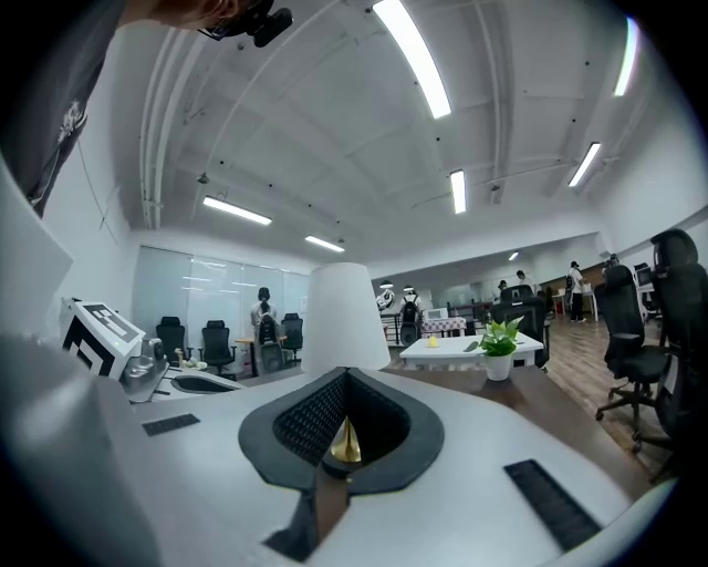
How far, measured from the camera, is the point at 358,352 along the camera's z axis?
0.230 m

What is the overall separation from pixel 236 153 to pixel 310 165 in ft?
4.342

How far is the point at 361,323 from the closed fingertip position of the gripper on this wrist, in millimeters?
143

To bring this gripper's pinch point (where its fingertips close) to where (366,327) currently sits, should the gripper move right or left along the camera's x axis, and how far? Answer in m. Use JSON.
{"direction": "right", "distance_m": 0.028}

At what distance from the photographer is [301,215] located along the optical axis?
12.833 feet

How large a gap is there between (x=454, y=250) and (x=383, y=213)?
2.140m

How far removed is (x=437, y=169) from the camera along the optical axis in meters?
2.747

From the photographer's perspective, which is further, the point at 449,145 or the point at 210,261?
the point at 210,261

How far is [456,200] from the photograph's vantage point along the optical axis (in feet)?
8.260

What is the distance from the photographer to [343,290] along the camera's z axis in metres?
0.257

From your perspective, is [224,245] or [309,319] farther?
[224,245]

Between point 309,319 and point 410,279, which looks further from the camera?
point 410,279

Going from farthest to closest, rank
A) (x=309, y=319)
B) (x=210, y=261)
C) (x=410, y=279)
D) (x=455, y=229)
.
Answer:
(x=410, y=279) > (x=455, y=229) > (x=210, y=261) > (x=309, y=319)

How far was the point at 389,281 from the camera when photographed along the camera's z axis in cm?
553.8

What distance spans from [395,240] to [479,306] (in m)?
3.072

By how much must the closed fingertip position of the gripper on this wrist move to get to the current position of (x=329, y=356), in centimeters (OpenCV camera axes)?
(-2.7, 5.0, 12.0)

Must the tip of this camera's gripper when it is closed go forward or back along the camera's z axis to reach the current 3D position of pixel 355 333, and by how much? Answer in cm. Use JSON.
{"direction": "forward", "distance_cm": 13.3}

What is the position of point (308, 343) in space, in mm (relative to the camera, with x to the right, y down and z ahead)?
(-71, 96, 254)

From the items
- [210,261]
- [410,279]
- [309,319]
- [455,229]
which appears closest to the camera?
[309,319]

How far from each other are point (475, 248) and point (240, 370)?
20.029 feet

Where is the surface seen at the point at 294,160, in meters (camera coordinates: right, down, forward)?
(-1.013, -2.157, 2.456)

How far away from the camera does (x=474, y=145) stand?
205.8cm

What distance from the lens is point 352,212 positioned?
4110 mm

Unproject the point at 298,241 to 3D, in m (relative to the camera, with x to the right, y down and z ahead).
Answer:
(-1.592, -1.206, 4.672)

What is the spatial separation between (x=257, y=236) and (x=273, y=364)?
9.932 feet

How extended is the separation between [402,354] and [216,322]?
130.85 inches

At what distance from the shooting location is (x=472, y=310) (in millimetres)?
4122
